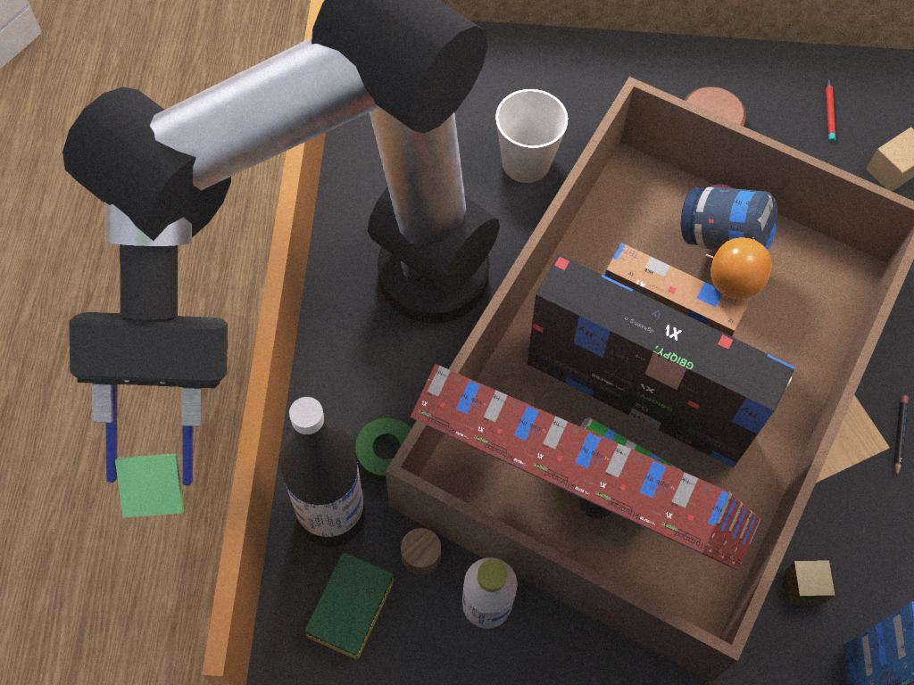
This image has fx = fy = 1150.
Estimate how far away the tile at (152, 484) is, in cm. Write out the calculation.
Physical size: about 6.1 cm
Edge pixels: (119, 487), (180, 483)
Apparent size = sqrt((180 - 119)^2 + (487 - 483)^2) = 61 px
Depth = focal length * physical size / apparent size = 1150 * 6.1 / 61 = 115.0 cm
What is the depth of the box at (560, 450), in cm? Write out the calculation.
Physical size: about 34.9 cm
Edge pixels: (424, 387), (750, 539)
Apparent size = sqrt((750 - 424)^2 + (539 - 387)^2) = 360 px
Depth = focal length * physical size / apparent size = 1150 * 34.9 / 360 = 111.5 cm
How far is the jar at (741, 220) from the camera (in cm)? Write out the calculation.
Physical size: about 11.2 cm
Edge pixels: (681, 215), (776, 223)
Apparent size = sqrt((776 - 681)^2 + (223 - 215)^2) = 95 px
Depth = focal length * physical size / apparent size = 1150 * 11.2 / 95 = 135.6 cm
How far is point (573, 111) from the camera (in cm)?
156.8
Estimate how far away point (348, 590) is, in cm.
124.3
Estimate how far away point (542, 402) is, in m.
1.373
